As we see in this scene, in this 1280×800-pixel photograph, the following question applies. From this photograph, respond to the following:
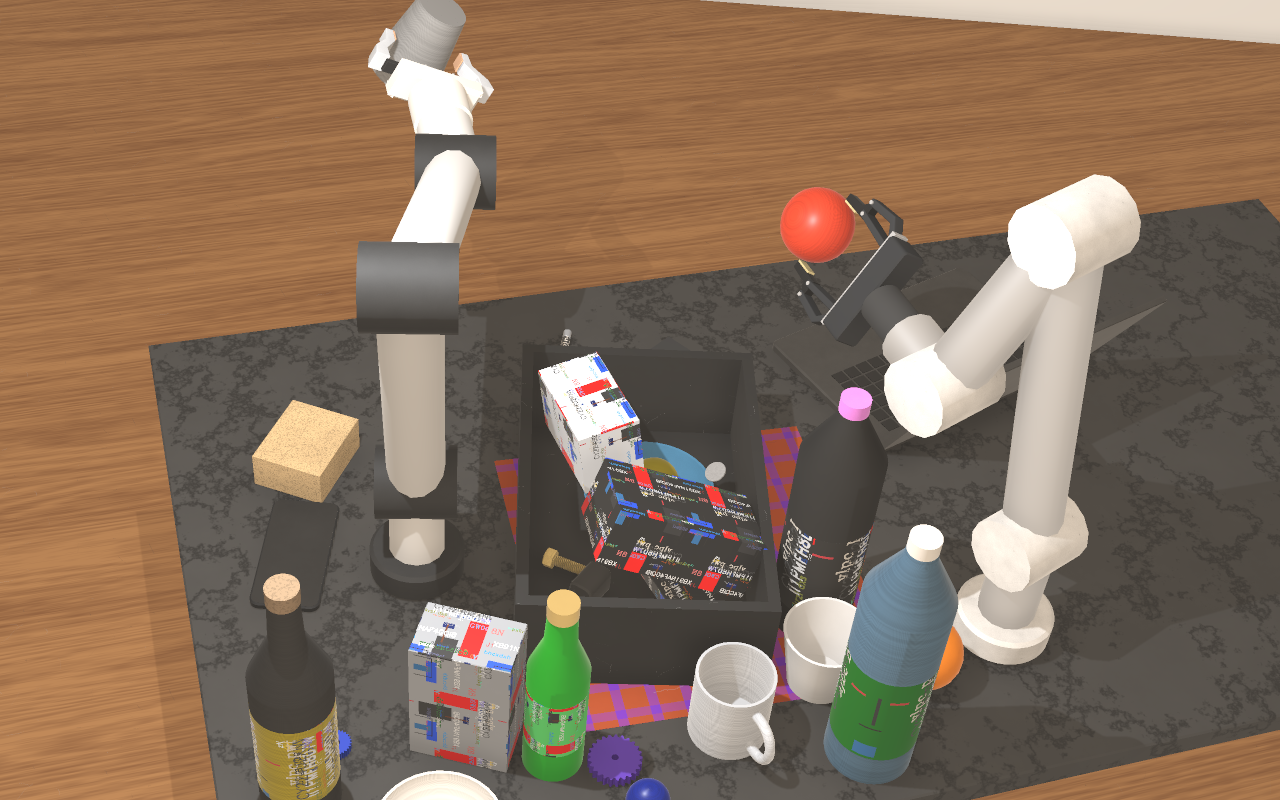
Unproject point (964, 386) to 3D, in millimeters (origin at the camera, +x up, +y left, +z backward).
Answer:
(13, -306, -1645)

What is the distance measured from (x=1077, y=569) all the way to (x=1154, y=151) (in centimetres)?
225.4

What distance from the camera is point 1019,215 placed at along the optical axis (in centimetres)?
154.7

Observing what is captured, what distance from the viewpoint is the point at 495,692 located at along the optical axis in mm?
1602

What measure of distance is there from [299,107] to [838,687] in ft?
8.23

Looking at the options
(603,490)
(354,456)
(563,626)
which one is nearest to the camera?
(563,626)

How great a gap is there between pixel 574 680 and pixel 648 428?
20.03 inches

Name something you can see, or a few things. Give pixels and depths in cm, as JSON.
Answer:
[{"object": "charger", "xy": [592, 581], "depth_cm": 182.0}, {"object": "bottle", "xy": [292, 704], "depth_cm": 149.3}]

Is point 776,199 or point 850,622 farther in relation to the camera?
point 776,199

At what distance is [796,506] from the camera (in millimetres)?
1728

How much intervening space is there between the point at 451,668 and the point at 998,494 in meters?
0.74

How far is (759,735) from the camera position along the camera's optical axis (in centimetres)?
170.7

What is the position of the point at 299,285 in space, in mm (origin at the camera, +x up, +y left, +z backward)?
(222, 660, -3377)

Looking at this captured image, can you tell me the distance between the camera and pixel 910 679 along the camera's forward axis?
62.84 inches

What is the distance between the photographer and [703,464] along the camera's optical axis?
6.589 ft

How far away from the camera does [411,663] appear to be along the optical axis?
5.251 ft

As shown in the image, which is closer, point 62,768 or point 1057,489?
point 1057,489

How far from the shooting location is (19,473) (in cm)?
296.1
